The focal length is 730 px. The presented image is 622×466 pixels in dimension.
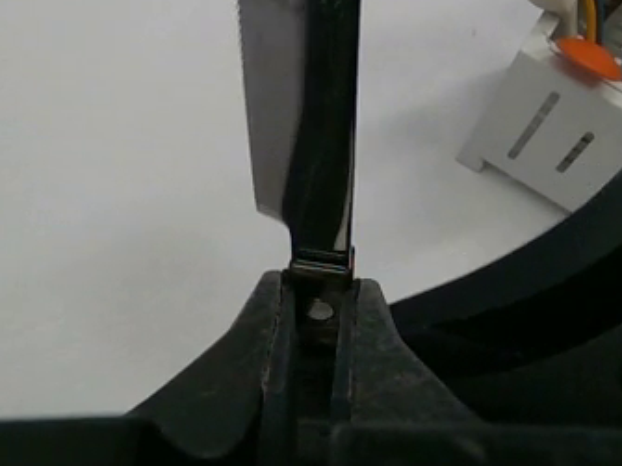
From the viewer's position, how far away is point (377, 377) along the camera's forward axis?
0.295 feet

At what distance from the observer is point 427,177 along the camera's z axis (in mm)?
512

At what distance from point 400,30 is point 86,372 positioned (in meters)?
0.338

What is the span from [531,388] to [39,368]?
0.365 meters

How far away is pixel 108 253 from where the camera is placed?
0.465 metres

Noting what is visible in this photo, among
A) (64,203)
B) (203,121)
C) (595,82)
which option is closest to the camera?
(595,82)

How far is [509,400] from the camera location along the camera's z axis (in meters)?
0.134

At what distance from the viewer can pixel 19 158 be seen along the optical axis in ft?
1.585

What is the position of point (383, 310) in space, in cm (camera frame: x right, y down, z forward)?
(1.2, 1.3, 11.7)

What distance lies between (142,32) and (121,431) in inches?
20.84

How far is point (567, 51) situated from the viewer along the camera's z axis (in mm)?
378

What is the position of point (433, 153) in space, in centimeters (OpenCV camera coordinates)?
(8.9, -5.8, 52.1)

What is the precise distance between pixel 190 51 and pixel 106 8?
71mm

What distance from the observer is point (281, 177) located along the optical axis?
0.121 metres

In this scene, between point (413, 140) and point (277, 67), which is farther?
point (413, 140)

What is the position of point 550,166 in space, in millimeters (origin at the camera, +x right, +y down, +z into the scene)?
(158, -44, 468)

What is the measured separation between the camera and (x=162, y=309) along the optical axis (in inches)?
17.90

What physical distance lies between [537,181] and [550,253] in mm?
360

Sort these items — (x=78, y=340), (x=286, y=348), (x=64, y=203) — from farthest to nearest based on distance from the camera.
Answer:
(x=64, y=203)
(x=78, y=340)
(x=286, y=348)

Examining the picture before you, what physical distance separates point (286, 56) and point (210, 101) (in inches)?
16.61

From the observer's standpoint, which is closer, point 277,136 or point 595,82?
point 277,136

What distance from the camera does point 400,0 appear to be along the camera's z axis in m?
0.574

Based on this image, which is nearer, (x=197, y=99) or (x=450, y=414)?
(x=450, y=414)
